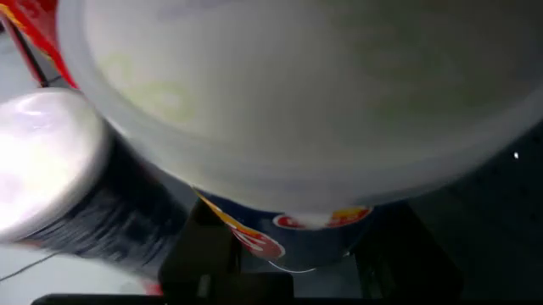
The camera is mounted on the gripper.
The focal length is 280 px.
**Which object, the spot at (524, 149) or the spot at (467, 266), has more distance to the camera? Tell me briefly.**
It's the spot at (467, 266).

**Which object, the spot at (477, 172) or the spot at (48, 57), has more distance to the camera? Tell me briefly.**
It's the spot at (48, 57).

**Guess how far the spot at (489, 252) is from the lens. Report lengths in centimeters. Tell me briefly.**
About 26.6cm from the camera.

**The spot at (467, 266) is how far from the spot at (474, 243), in centimeters? Tell me briefly.**
About 2.5cm.

**I'd like to know the distance between the spot at (524, 149) and the spot at (48, 57). Report lengths in centimeters. Tell me briefly.**
Around 53.7cm, point to point.

**Give me the range from the camera to the spot at (523, 233). Report lengths in centimeters. Tell me briefly.**
About 25.9cm from the camera.

